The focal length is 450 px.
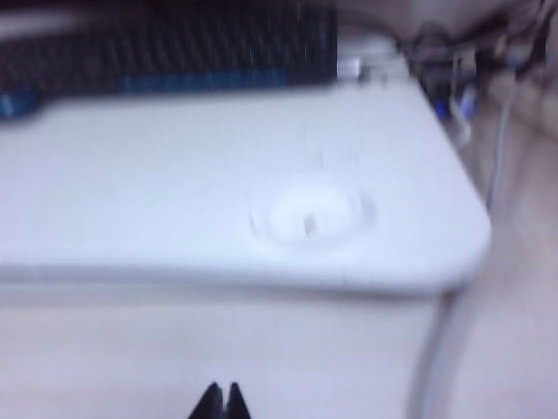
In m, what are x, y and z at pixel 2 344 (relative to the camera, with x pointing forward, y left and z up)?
(0.296, 0.183, -0.089)

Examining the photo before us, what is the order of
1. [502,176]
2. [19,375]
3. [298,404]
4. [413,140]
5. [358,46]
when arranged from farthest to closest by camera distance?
1. [358,46]
2. [502,176]
3. [413,140]
4. [19,375]
5. [298,404]

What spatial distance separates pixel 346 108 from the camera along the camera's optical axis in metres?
0.421

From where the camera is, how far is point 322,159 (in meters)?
0.349

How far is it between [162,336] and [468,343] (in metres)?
0.189

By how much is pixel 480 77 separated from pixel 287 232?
0.331 meters

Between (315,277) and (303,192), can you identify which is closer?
(315,277)

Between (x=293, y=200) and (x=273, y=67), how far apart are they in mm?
218

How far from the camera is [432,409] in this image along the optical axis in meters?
0.240

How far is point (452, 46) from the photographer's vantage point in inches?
22.66

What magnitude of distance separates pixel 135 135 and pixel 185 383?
24.2 cm

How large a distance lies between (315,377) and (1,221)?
0.240m

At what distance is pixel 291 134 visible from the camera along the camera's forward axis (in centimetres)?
38.9

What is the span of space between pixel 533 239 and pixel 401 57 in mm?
269

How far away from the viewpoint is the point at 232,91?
47.1 cm

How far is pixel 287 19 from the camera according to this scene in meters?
0.520

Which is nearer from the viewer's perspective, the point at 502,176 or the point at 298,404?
the point at 298,404

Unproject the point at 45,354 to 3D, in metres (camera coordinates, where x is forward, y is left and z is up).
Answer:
(0.287, 0.149, -0.093)

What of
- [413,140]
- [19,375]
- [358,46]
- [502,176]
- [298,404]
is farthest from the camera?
[358,46]

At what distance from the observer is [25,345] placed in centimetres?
29.4

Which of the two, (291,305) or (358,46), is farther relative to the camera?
(358,46)

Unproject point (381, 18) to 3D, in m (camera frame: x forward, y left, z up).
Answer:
(0.615, -0.137, 0.256)

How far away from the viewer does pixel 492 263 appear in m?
0.324
